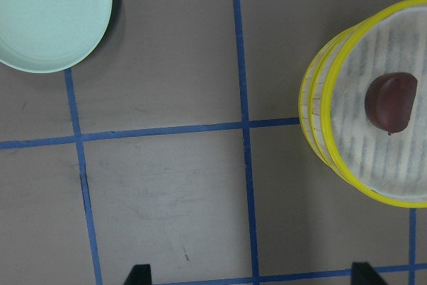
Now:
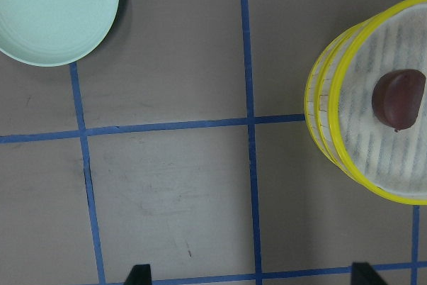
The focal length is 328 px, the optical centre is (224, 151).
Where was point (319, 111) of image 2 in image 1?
[312, 115]
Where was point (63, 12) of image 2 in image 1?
[57, 19]
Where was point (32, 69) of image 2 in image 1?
[27, 75]
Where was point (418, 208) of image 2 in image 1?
[414, 210]
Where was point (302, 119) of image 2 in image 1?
[297, 123]
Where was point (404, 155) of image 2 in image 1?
[398, 158]
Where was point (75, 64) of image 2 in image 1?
[70, 70]
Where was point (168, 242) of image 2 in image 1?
[164, 246]
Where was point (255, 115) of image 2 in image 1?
[250, 119]
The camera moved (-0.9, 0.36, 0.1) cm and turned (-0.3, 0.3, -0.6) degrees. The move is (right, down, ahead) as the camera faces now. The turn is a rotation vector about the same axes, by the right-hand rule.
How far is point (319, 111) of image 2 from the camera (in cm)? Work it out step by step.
Match in image 1: (312, 115)
Lens distortion: small
Without the rotation = (312, 115) rotated by (0.3, -0.3, 0.6) degrees = (311, 114)
Shift in x = 311 - 319 = -8 px, too small to triangulate
Depth ≈ 38.6 cm
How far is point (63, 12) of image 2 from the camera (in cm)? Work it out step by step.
Match in image 1: (57, 19)
Lens distortion: small
Without the rotation = (57, 19) rotated by (0.3, -0.3, 0.6) degrees = (56, 15)
Shift in x = 56 - 63 = -7 px, too small to triangulate
Depth ≈ 43.9 cm
